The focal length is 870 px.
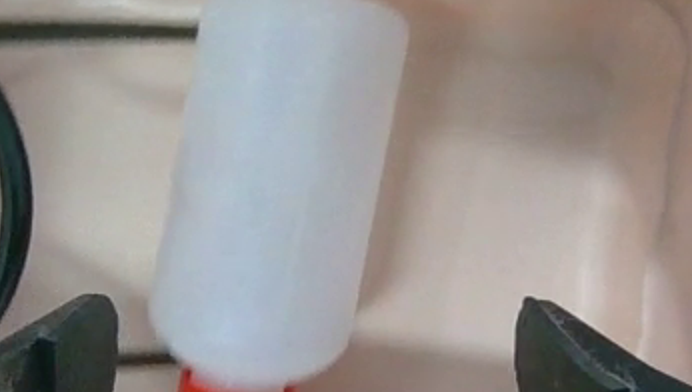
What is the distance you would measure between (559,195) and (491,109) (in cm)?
3.4

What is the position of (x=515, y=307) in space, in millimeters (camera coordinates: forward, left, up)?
(271, -53, -35)

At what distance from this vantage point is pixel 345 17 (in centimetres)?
23.2

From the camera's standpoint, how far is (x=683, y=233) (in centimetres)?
25.4

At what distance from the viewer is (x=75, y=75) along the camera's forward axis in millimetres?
285

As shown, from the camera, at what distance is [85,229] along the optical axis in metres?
0.287

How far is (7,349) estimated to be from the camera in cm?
11.4

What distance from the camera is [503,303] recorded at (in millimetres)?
271

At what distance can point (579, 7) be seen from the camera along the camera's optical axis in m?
0.255

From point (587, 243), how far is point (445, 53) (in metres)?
0.073

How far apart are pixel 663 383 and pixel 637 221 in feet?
0.570

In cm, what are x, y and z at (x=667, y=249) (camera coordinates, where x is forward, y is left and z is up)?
(26.2, -9.7, -1.6)

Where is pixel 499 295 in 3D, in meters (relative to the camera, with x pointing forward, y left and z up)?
(0.271, -0.048, -0.031)

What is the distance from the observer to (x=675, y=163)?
256 millimetres

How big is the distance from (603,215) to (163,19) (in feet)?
0.495

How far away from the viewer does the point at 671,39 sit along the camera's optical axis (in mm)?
247
